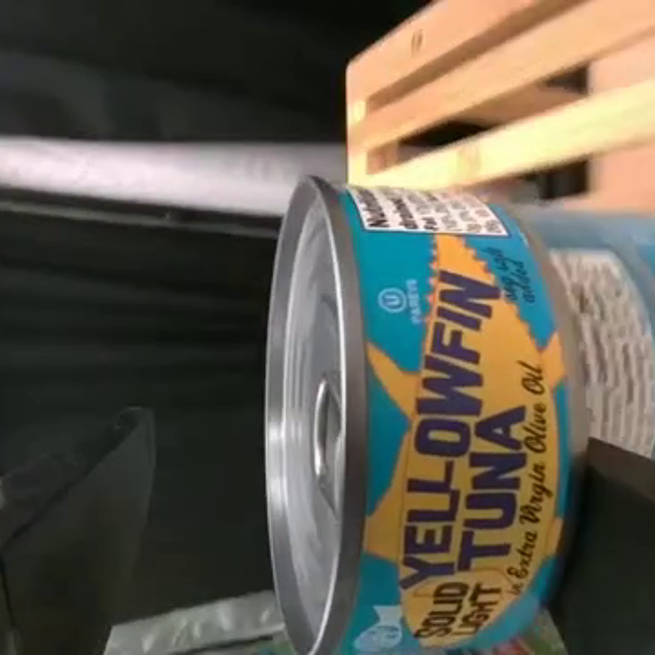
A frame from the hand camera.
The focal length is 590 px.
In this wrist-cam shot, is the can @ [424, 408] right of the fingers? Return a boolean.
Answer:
true
